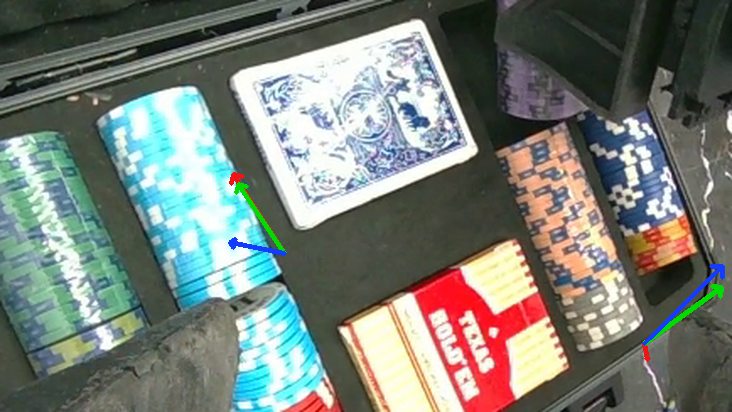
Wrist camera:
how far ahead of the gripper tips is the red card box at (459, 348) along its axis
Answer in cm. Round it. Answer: about 8 cm
